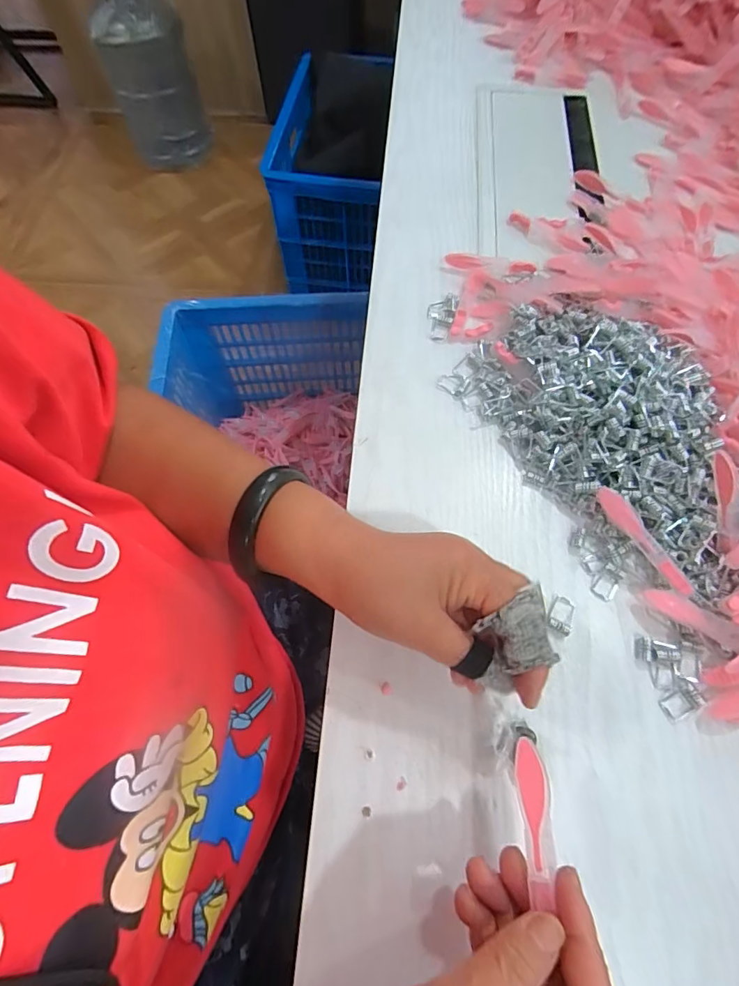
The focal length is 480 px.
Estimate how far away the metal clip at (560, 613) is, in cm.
30.0
